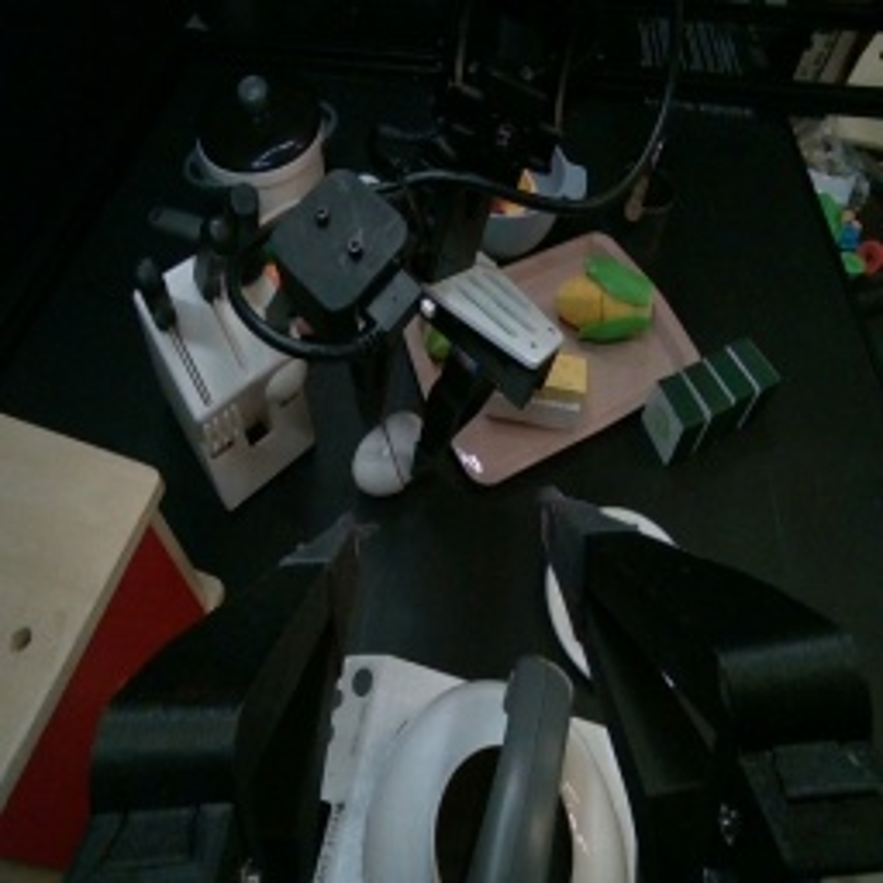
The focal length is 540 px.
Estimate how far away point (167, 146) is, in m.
0.597
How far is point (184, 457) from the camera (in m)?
0.409
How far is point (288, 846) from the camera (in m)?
0.098
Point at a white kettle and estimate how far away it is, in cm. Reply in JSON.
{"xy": [467, 788], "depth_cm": 19.9}
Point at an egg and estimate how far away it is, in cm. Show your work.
Location: (388, 457)
Endpoints: (359, 446), (413, 458)
Span in the image = √((413 - 359)² + (458 - 446)²) = 55 px
Physical span ≈ 3.7 cm
Depth = focal length × physical span / span in the image = 540 × 3.7 / 55 = 36.3 cm
